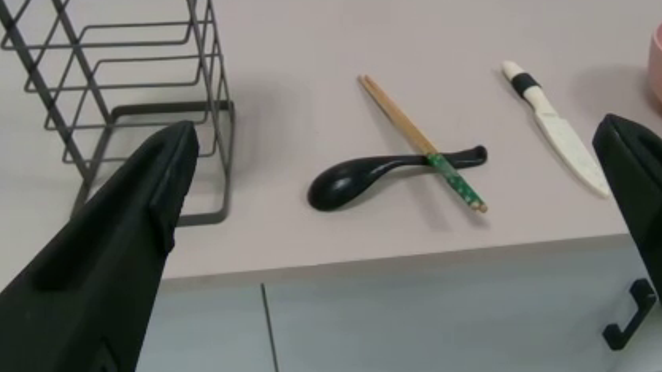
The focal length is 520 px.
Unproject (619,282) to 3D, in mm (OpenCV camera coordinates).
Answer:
(272, 90, 475)

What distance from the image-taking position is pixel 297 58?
60.0cm

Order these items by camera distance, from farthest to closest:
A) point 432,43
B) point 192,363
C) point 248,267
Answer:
point 432,43 > point 192,363 > point 248,267

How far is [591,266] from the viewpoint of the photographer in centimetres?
44.7

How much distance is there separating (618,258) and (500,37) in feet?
1.036

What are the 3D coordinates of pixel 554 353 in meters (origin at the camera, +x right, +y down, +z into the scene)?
(0.247, 0.184, 0.564)

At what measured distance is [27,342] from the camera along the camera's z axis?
0.076 m

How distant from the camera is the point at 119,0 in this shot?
710 millimetres

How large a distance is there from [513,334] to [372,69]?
1.050ft

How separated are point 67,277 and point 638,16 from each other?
791 mm

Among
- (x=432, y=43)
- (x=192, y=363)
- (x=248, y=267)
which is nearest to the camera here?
(x=248, y=267)

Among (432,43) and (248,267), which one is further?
(432,43)

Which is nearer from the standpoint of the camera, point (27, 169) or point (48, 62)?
point (27, 169)

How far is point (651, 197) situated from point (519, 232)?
31.6 cm

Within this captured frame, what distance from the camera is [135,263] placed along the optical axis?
0.099 m

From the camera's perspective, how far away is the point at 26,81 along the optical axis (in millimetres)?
566

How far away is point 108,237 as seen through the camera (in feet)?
0.319

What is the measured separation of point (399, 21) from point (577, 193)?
343mm

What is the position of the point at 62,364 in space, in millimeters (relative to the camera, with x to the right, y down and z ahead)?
(-36, 24, 73)

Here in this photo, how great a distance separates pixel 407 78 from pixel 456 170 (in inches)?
5.98

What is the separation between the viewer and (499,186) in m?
0.442

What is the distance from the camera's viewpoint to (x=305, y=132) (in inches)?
19.61

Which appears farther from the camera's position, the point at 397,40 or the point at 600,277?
the point at 397,40
